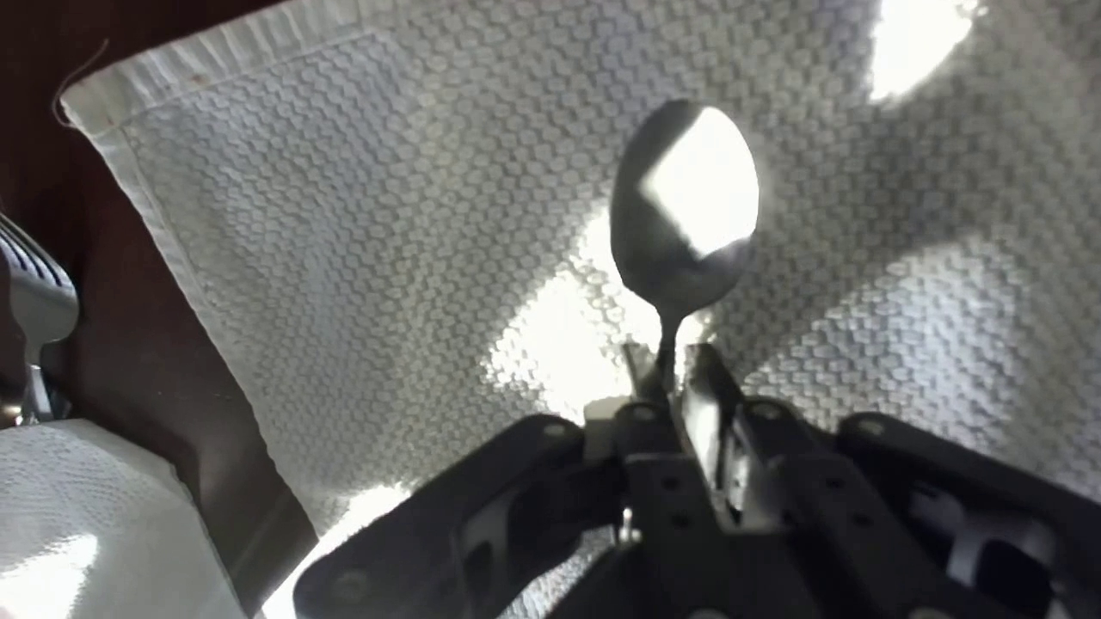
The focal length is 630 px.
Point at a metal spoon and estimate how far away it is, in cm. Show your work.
Location: (688, 250)
Opposite edges: (659, 314), (707, 105)
Size in the image = √((707 - 659)² + (314 - 105)²) = 214 px
Physical size ≈ 4.9 cm
Distance = focal length × physical size / size in the image = 630 × 4.9 / 214 = 14.4 cm
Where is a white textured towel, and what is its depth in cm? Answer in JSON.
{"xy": [361, 189], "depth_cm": 17.1}
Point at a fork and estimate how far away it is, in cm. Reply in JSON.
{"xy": [43, 304], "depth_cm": 22.3}
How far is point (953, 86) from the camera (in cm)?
12.9
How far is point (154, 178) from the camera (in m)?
0.18
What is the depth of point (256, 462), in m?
0.24
